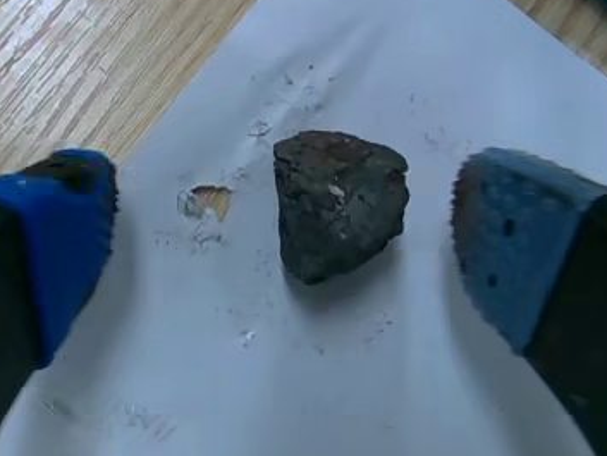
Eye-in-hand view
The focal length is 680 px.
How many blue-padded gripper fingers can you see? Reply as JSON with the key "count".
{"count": 2}
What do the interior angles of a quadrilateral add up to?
360 degrees
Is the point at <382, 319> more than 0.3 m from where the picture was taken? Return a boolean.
False
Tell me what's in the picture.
A dark, rough lump sits on a marked, torn sheet of white paper on a wood-grain surface, between two blue-padded gripper fingers.
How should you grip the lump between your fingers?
Gently but firmly, as it may crumble.
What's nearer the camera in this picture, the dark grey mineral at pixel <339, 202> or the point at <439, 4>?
It looks like the dark grey mineral at pixel <339, 202> is nearer.
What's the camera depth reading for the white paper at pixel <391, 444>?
0.13 m, roughly.
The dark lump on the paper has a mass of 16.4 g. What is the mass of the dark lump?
The dark lump has a mass of 16.4 g.
